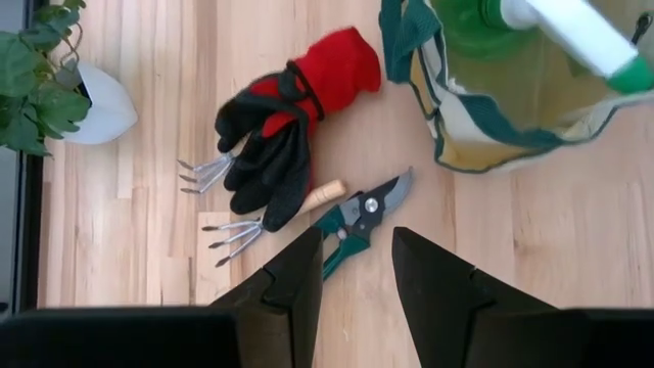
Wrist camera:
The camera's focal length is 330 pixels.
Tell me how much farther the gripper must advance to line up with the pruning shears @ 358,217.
Around 18.9 cm
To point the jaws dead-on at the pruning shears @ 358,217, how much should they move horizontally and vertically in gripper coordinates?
1.6 cm right, 7.8 cm down
